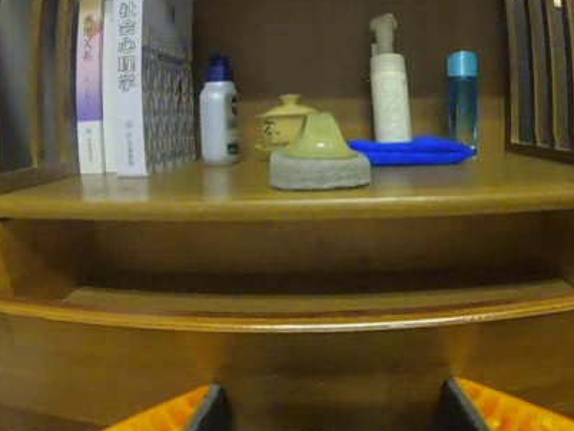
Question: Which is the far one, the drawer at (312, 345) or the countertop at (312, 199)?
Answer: Measured from the camera, the farther of the drawer at (312, 345) and the countertop at (312, 199) is the countertop.

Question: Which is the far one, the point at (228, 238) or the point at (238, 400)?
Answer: Measured from the camera, the farther of the point at (228, 238) and the point at (238, 400) is the point at (228, 238).

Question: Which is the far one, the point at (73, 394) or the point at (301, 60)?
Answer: Measured from the camera, the farther of the point at (73, 394) and the point at (301, 60) is the point at (301, 60).

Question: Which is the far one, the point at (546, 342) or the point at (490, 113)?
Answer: Measured from the camera, the farther of the point at (546, 342) and the point at (490, 113) is the point at (490, 113).

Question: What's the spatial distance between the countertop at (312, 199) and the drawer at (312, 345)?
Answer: From the countertop at (312, 199) to the drawer at (312, 345) it is 15.6 centimetres.

